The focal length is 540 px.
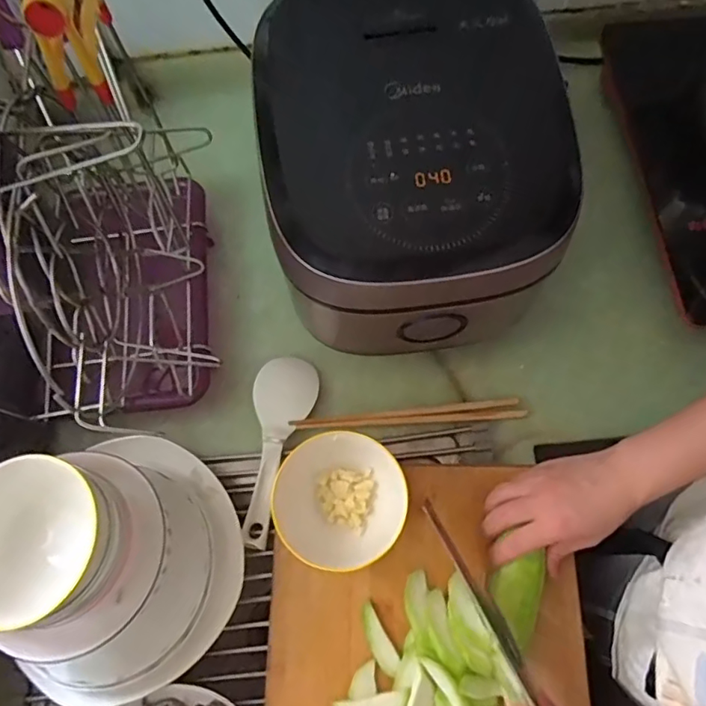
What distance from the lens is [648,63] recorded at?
623mm

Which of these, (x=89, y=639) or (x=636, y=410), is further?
(x=636, y=410)

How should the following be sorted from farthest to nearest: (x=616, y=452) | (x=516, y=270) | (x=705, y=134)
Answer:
(x=705, y=134) > (x=616, y=452) > (x=516, y=270)

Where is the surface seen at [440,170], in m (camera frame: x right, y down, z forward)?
(0.067, -0.139, 0.408)

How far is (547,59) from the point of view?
43.2 cm

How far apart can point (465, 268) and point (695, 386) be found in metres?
0.34

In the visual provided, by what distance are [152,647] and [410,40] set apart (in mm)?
543

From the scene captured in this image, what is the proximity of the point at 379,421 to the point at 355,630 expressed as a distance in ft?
0.64

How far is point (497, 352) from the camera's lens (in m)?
0.59

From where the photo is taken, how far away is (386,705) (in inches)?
17.49

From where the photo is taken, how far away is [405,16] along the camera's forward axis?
0.44 m

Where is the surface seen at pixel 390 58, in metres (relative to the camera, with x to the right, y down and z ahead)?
(0.030, -0.236, 0.430)

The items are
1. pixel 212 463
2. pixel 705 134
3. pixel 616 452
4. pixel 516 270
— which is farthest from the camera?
pixel 705 134

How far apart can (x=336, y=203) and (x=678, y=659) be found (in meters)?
0.37

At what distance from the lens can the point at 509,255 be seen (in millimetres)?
395

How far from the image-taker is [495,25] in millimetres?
446

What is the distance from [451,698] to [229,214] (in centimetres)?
57.5

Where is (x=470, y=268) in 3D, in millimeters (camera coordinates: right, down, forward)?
(86, -62, 396)

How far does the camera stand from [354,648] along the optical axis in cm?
46.8

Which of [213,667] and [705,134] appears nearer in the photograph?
[213,667]

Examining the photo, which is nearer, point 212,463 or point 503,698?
point 503,698

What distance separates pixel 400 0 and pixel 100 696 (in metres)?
0.63

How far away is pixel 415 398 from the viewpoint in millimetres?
580
